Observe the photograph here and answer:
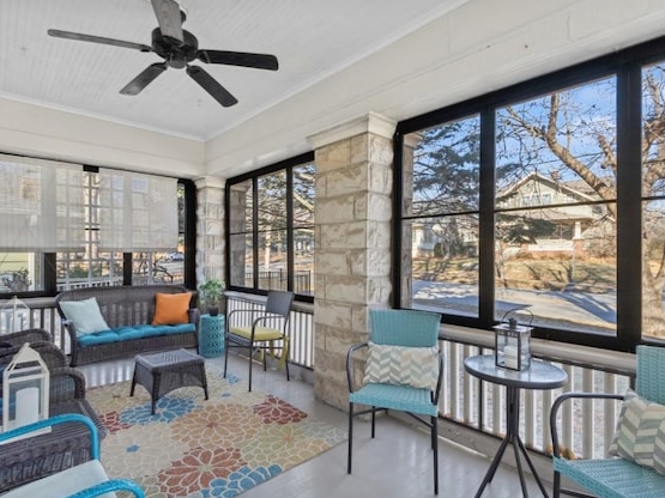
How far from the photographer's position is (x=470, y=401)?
105 inches

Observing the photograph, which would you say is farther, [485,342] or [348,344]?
[348,344]

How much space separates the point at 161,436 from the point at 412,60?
10.9ft

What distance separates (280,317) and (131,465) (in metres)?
1.99

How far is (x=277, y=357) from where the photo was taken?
4.30m

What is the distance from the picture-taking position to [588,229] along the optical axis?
2.29m

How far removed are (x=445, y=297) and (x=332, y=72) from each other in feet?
7.30

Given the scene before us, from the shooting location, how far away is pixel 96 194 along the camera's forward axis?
4663 mm

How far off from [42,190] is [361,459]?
4555 millimetres

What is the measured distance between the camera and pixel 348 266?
315 centimetres

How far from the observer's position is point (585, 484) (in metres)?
1.49

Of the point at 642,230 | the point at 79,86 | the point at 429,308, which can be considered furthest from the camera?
the point at 79,86

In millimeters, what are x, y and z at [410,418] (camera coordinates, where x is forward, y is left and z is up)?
(2884, -609, -1332)

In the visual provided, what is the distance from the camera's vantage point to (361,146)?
3049mm

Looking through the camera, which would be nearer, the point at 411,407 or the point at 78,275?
the point at 411,407

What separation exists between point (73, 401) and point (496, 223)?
9.73 ft

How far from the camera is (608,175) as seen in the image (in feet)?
7.29

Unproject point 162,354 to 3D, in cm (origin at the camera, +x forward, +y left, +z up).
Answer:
(333, 157, -98)

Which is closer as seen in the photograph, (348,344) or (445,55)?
(445,55)

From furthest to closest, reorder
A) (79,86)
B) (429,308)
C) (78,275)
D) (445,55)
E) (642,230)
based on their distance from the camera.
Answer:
(78,275), (79,86), (429,308), (445,55), (642,230)

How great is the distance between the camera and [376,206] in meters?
3.05

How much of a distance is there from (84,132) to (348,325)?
12.9 feet

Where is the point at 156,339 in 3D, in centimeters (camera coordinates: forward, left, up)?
(445, 218, -112)
